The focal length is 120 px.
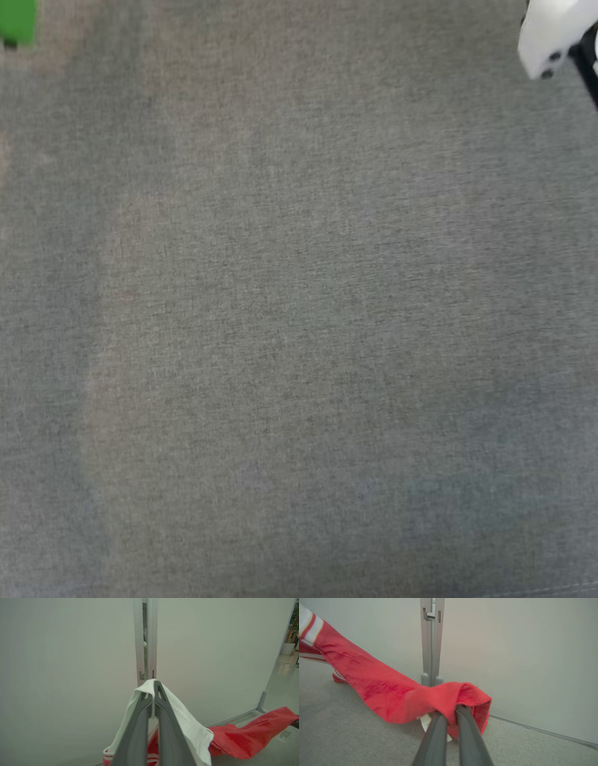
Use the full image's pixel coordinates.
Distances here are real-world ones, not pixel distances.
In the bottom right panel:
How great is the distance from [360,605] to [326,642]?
0.34m

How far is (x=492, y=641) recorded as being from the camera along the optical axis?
15.38 inches

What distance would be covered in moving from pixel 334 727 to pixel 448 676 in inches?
15.92

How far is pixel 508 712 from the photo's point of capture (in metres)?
0.56

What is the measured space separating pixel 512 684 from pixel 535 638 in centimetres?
18.8

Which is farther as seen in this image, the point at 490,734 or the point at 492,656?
the point at 492,656

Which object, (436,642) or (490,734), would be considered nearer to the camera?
(490,734)

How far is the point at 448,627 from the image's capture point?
401mm

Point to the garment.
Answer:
(392, 691)

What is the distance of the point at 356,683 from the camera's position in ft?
0.58

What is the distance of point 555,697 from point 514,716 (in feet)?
0.62

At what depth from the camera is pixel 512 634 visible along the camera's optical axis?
1.196 feet

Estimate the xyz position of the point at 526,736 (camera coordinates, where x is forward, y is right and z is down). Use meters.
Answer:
(0.231, 0.158, 0.112)

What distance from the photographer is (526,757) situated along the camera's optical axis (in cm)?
19.2

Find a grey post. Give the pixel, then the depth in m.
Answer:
(429, 640), 0.446 m

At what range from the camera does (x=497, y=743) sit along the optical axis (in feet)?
0.68

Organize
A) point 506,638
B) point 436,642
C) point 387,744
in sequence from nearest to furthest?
1. point 387,744
2. point 506,638
3. point 436,642

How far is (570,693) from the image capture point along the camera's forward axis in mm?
424

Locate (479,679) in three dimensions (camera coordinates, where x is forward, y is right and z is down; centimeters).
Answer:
(49.0, 13.0, -0.9)
